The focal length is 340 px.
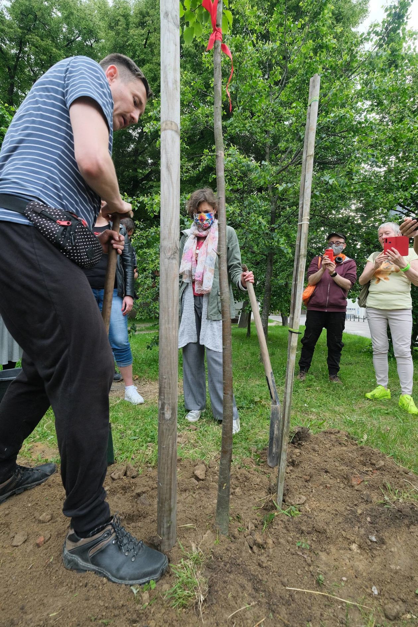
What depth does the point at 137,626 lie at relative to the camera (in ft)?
3.92

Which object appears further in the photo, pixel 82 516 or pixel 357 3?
pixel 357 3

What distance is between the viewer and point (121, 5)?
13375mm

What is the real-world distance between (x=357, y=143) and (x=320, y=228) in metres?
1.90

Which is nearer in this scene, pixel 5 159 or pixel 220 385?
pixel 5 159

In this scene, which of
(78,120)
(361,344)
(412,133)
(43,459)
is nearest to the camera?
(78,120)

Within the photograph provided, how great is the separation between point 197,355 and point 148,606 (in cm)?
211

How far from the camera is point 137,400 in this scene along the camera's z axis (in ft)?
12.3

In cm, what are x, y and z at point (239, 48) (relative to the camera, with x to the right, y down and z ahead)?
(47, -403, 522)

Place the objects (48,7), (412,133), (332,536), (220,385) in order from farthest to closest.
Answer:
(48,7) → (412,133) → (220,385) → (332,536)

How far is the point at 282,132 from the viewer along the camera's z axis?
564cm

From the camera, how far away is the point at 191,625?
1.21m

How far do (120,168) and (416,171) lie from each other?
12.5m

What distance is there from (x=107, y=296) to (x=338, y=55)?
6.28m

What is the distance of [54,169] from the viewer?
130 cm

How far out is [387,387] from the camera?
15.6ft

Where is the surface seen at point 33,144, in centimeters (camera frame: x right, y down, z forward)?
(-67, -64, 130)

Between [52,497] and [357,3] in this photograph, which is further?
[357,3]

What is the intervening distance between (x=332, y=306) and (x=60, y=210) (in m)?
4.19

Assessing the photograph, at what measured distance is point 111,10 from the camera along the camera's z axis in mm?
13531

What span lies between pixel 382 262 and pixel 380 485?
2644 millimetres

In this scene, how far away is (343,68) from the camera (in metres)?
5.62

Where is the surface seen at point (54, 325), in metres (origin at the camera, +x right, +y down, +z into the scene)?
(-0.57, 0.04, 1.27)
